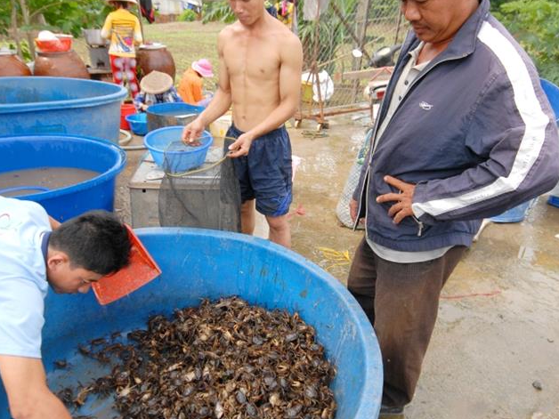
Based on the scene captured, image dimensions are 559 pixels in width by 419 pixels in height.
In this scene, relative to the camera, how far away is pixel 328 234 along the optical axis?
417 centimetres

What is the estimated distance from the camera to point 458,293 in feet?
11.3

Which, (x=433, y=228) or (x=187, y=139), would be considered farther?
(x=187, y=139)

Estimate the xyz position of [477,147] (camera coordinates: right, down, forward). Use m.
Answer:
(0.67, -0.21, 1.46)

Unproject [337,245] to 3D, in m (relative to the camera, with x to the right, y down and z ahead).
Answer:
(0.55, 0.34, 4.00)

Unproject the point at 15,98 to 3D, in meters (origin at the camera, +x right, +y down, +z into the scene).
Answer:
(-2.98, -1.25, 4.50)

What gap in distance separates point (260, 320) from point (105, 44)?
6844mm

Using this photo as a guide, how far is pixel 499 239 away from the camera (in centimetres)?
430

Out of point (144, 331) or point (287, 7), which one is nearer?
point (144, 331)

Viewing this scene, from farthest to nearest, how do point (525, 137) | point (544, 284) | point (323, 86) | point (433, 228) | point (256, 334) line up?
point (323, 86) > point (544, 284) > point (256, 334) > point (433, 228) > point (525, 137)

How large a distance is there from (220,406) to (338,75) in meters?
7.93

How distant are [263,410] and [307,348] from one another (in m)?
0.38

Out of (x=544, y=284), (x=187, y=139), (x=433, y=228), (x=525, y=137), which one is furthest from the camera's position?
(x=544, y=284)

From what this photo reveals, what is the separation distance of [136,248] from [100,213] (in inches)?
22.5

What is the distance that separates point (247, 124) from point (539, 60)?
1310 cm

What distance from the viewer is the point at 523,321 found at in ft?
10.6

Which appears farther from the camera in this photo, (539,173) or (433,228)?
(433,228)

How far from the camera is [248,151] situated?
2.80 metres

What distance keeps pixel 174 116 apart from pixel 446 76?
14.1 ft

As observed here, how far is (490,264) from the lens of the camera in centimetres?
387

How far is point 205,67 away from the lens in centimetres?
671

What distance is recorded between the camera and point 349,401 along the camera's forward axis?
1700 millimetres

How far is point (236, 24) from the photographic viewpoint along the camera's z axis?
2934 millimetres
